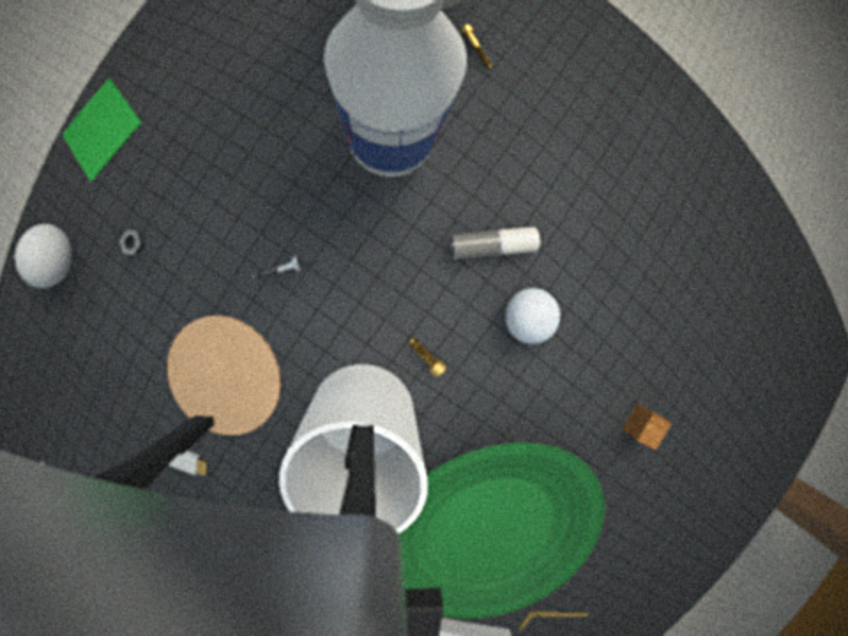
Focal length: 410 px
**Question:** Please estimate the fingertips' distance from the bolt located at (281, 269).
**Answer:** 16.0cm

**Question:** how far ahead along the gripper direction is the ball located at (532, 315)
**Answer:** 11.4cm

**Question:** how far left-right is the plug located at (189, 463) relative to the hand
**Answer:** left: 13.1cm

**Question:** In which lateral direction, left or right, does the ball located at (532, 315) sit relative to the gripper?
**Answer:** right

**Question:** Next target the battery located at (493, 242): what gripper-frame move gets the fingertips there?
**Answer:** right: 12.0cm, up: 8.2cm, forward: 13.3cm

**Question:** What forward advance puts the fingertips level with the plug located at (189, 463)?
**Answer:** 14.7cm

